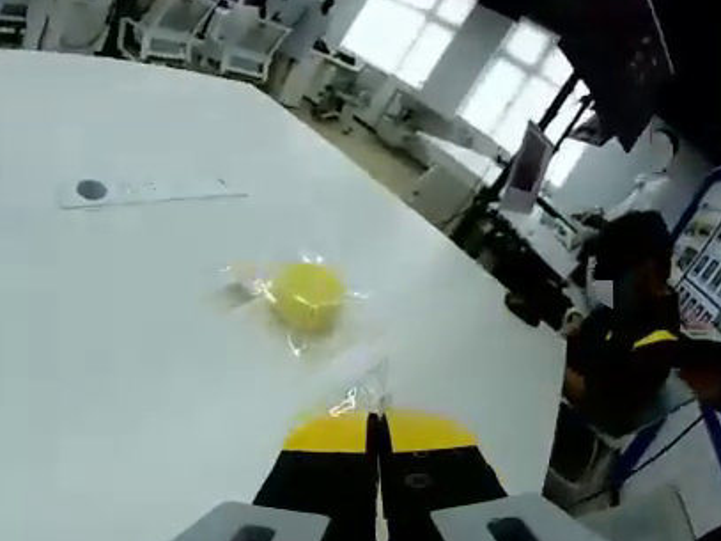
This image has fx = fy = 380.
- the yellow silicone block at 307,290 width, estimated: 72 mm
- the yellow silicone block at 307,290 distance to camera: 383 mm
